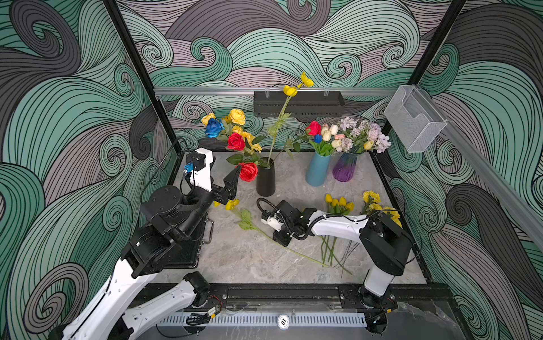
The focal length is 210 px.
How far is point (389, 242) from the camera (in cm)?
48.8
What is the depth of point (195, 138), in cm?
122.0
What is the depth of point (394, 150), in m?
1.095
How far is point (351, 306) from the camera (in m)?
0.736
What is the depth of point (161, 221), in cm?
36.4
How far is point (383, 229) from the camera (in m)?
0.523
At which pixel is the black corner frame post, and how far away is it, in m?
(382, 135), 0.875 m
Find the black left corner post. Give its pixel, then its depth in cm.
(165, 121), 108.7 cm
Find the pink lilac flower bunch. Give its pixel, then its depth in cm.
(360, 135), 90.6 cm
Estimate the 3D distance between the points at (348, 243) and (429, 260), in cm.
34.4
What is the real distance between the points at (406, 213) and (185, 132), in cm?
123.5
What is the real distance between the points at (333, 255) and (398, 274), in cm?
39.5
